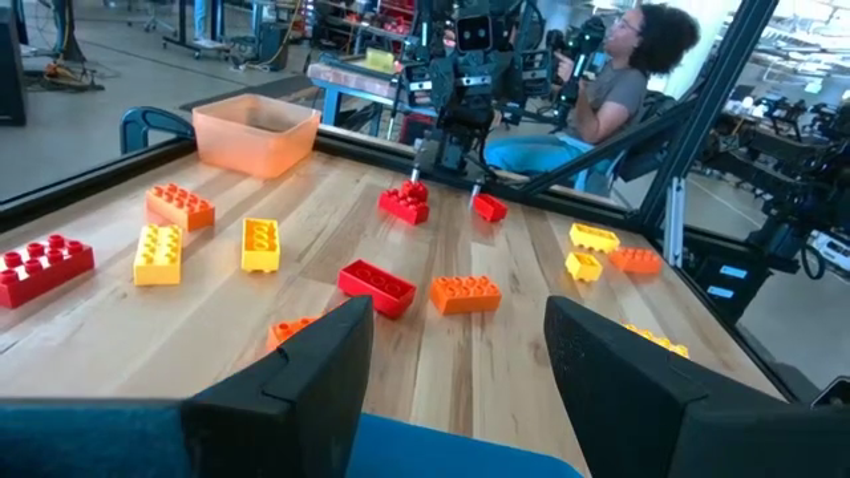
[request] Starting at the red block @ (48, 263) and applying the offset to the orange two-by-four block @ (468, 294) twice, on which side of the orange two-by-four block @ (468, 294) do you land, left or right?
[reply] right
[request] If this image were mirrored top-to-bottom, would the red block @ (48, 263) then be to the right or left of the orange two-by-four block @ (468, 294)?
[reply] left
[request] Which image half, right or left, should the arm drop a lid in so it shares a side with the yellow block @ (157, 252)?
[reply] left
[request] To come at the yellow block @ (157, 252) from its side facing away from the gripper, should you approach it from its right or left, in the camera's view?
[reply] left
